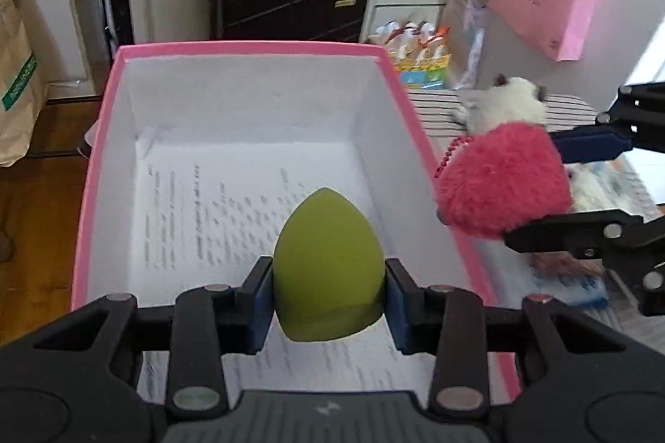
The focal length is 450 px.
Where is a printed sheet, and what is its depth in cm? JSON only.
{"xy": [227, 214], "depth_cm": 34.6}
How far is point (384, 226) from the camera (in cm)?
34.8
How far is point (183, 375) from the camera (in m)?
0.068
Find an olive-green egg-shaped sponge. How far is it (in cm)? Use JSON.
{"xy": [327, 269], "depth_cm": 13.9}
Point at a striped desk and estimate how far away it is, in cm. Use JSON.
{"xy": [564, 106], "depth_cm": 53.2}
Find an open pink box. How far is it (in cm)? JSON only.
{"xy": [97, 178], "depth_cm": 23.0}
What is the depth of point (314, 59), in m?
0.340
